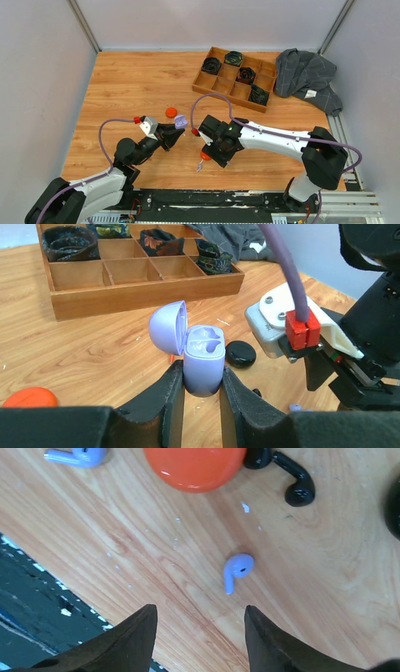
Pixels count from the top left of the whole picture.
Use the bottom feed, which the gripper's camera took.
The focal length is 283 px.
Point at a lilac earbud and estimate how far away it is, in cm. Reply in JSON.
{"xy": [236, 570], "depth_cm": 17.8}
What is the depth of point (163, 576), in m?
0.19
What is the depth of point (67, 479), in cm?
15.7
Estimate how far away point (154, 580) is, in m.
0.20
